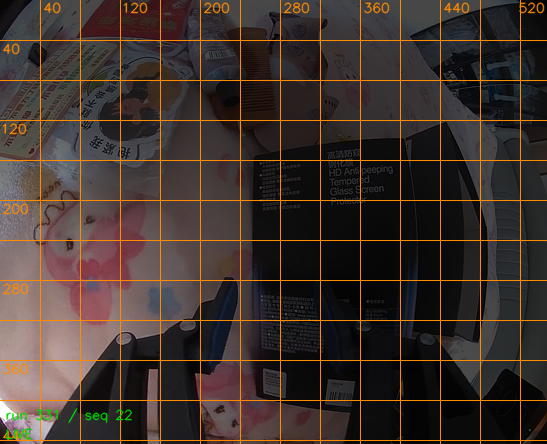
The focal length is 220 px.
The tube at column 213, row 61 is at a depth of 11.6 cm.
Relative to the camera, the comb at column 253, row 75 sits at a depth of 14.7 cm.
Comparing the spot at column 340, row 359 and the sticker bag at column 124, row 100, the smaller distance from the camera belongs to the spot at column 340, row 359.
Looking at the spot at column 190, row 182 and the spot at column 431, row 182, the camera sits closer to the spot at column 190, row 182.
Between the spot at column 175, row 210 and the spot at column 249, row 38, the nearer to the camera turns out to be the spot at column 175, row 210.
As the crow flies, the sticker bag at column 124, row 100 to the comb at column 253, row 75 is 10.0 cm.
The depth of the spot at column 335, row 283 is 11.1 cm.
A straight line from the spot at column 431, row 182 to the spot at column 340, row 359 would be 20.7 cm long.
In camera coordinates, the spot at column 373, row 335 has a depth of 6.8 cm.
